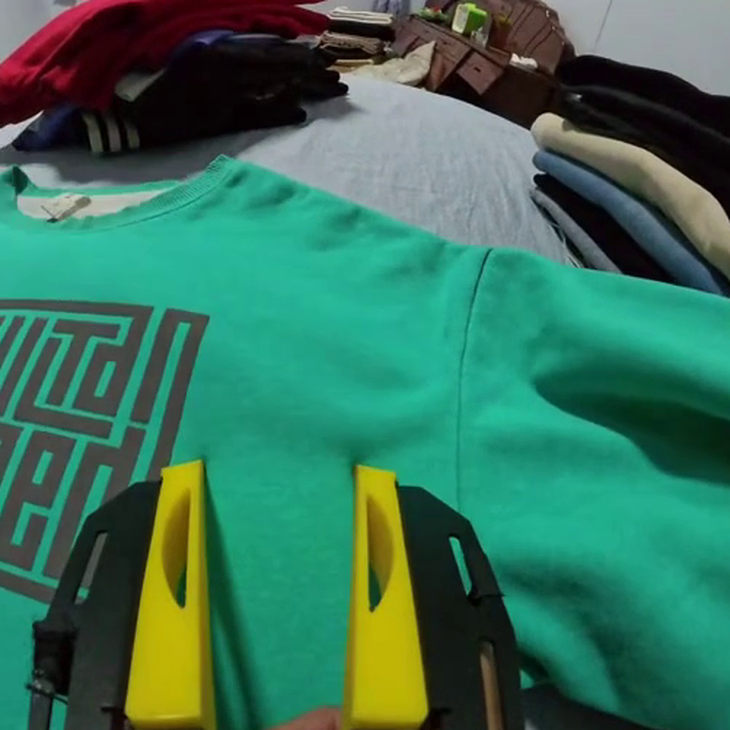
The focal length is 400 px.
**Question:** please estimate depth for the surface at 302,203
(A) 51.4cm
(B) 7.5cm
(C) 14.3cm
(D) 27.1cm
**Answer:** D

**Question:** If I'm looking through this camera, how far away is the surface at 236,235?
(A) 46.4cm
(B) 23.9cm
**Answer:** B

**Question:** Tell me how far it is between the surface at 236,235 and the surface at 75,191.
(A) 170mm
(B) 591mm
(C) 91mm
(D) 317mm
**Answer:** A

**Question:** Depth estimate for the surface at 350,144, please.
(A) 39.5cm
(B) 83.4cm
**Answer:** A

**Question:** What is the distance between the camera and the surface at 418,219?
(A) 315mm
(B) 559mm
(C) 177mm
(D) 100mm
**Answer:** A

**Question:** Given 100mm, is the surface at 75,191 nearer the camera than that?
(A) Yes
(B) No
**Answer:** B

